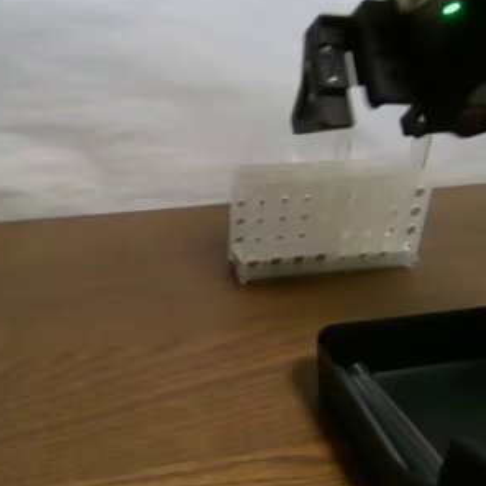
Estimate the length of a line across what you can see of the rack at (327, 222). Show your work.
True size: about 18.4 cm
Opposite edges: (230, 222), (429, 201)
Size in pixels = sqrt((429 - 230)^2 + (222 - 201)^2) = 200 px
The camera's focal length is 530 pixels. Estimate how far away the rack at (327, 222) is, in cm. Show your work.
Depth = focal length * true size / size in pixels = 530 * 18.4 / 200 = 48.8 cm
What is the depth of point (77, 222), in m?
0.615
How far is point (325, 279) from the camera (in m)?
0.502
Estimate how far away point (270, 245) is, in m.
0.483
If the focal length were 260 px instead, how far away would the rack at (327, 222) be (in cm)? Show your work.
Depth = focal length * true size / size in pixels = 260 * 18.4 / 200 = 23.9 cm
